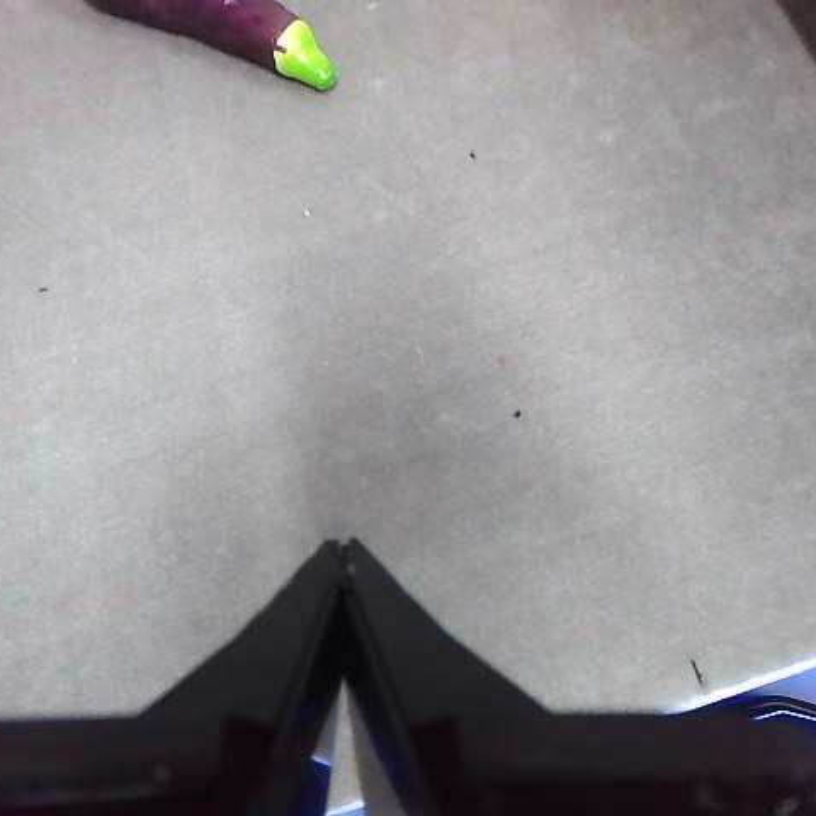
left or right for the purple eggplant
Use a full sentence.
Relative to the gripper, the purple eggplant is on the left.
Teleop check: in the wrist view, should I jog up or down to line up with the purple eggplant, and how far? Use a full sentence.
The vertical component of the purple eggplant's offset from the gripper axis, in the wrist image, is 111 mm up.
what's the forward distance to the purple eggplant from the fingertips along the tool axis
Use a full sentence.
Ignoring sideways offset, the purple eggplant is ahead of the fingertips along the approach axis by 324 mm.
